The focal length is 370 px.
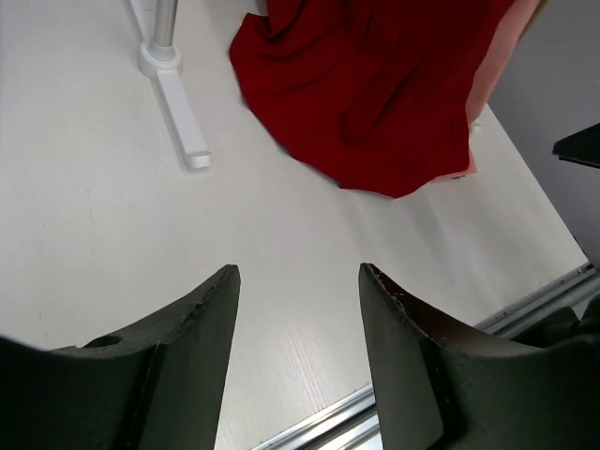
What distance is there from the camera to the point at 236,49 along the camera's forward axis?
57.8 cm

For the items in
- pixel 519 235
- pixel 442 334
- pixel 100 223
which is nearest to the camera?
pixel 442 334

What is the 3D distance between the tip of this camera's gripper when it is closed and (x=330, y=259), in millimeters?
326

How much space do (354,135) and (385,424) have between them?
0.479 m

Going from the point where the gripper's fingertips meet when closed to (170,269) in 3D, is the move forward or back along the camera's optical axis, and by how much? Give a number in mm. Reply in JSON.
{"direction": "forward", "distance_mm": 247}

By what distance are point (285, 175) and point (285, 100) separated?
0.125 meters

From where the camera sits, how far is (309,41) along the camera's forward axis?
1.842 ft

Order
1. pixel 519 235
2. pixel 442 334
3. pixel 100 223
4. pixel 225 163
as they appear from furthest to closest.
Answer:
pixel 519 235 → pixel 225 163 → pixel 100 223 → pixel 442 334

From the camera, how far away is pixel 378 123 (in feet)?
1.729

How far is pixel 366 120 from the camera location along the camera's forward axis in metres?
0.532

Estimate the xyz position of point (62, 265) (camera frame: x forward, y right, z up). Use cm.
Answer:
(36.2, -23.7, -4.1)

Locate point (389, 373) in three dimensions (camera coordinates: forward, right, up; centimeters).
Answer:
(10.0, 2.5, -4.1)

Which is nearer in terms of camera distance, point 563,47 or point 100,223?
point 100,223

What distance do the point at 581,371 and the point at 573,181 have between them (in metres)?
0.894

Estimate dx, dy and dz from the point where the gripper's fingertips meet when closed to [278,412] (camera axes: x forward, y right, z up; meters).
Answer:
(0.229, -0.019, -0.178)

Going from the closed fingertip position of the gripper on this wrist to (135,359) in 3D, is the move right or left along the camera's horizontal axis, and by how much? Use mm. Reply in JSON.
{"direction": "left", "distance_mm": 25}

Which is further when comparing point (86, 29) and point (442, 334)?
point (86, 29)

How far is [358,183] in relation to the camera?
53.3 centimetres

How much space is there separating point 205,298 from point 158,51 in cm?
49.0

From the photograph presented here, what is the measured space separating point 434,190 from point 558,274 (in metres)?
0.278

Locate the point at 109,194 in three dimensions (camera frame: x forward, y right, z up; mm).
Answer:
(409, -214, 35)

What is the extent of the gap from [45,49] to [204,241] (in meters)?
0.329

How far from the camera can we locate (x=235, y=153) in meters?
0.492

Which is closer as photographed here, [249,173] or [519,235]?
[249,173]

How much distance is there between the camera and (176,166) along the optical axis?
17.84 inches

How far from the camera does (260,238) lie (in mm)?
448

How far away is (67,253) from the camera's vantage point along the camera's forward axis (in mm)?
368
